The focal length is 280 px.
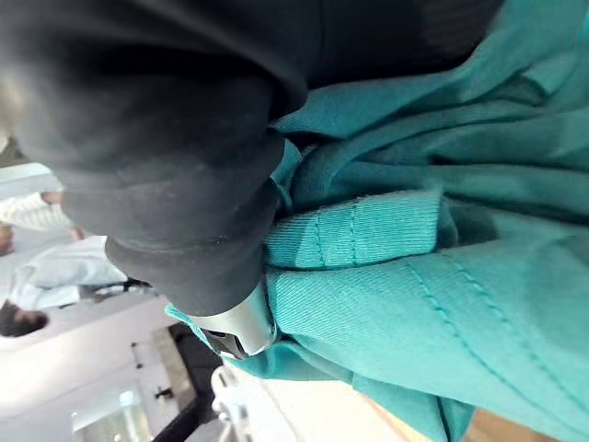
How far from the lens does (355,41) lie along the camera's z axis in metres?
0.065

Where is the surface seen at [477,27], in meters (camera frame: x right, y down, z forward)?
(0.046, -0.049, 0.066)

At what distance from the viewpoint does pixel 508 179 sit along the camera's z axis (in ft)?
0.260

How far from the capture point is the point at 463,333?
6.1cm

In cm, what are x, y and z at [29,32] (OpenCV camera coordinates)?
(-3.5, -2.7, 3.6)

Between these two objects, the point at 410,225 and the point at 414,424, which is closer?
the point at 410,225

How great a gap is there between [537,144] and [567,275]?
0.045 m

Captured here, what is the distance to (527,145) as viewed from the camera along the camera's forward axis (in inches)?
3.20

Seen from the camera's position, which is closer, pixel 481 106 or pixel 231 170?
pixel 231 170

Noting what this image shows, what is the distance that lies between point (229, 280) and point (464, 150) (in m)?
0.077

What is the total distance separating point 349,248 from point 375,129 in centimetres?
3.7

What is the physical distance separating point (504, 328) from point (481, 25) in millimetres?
70

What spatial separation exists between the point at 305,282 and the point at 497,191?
0.061 meters

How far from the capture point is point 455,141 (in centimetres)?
8.1

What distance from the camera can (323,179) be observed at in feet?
0.268

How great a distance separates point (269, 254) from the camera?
81 millimetres

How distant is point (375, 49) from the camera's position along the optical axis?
0.219ft

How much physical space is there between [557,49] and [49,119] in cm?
12.7

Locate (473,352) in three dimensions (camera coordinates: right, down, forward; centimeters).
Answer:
(4.1, 2.7, 6.0)

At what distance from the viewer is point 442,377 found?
6.8cm

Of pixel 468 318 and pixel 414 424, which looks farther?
pixel 414 424
